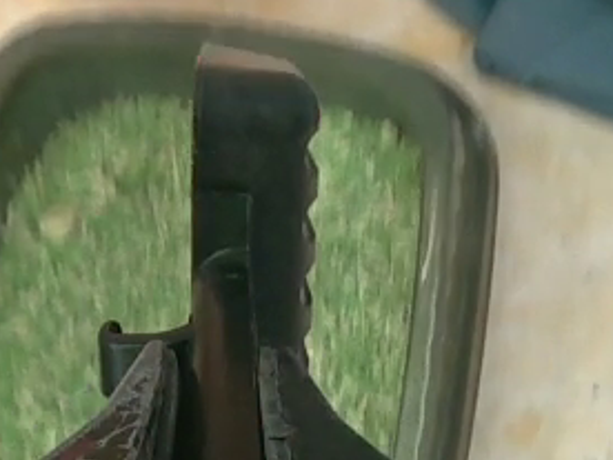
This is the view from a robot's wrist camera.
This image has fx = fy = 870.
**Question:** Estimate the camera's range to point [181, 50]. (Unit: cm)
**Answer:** 41.3 cm

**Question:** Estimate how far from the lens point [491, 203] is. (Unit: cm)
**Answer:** 38.1 cm

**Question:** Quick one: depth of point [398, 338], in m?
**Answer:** 0.420 m

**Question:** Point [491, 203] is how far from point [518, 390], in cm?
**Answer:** 10.7 cm

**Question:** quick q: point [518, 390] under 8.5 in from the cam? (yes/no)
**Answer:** no

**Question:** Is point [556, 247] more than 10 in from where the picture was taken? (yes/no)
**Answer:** yes

